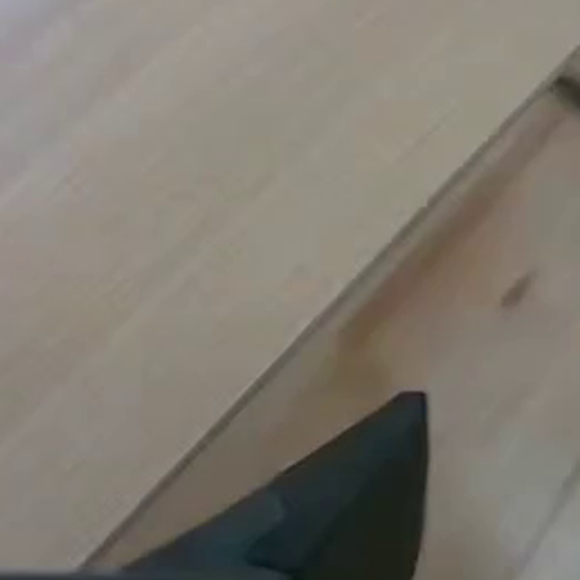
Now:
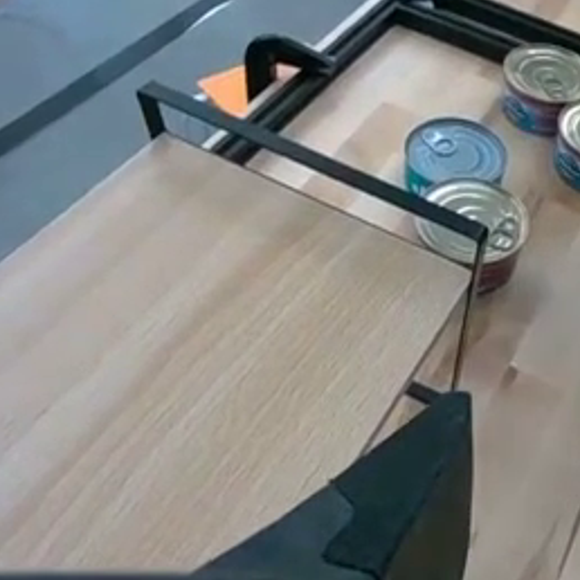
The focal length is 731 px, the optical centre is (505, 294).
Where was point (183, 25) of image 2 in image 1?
out of view
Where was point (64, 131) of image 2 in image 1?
out of view
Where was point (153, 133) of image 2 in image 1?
out of view
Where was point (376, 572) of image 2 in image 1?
on the gripper
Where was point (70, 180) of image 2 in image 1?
out of view
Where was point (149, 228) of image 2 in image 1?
out of view
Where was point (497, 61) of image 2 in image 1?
out of view
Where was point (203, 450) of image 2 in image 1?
[280, 40]
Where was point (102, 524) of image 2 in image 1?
[110, 113]
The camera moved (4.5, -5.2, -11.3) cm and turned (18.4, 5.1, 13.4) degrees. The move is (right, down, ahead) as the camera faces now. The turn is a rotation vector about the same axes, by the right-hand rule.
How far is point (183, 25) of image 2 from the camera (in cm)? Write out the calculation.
Match in image 1: out of view, so can't triangulate
Estimated depth ≈ 205.2 cm
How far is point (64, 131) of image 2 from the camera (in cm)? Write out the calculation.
Match in image 1: out of view, so can't triangulate
Estimated depth ≈ 174.0 cm
